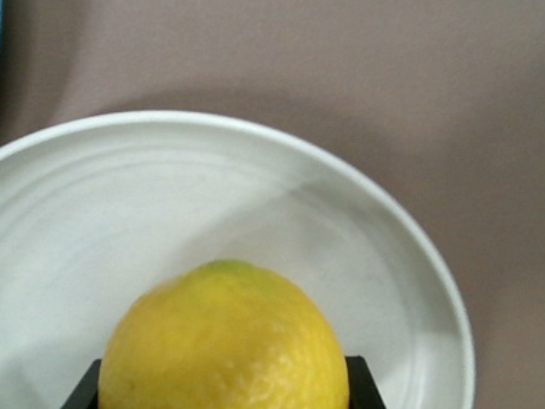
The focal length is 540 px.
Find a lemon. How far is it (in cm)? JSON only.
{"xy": [223, 379], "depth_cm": 11.3}
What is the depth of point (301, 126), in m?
0.161
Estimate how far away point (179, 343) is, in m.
0.121
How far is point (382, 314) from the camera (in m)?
0.172
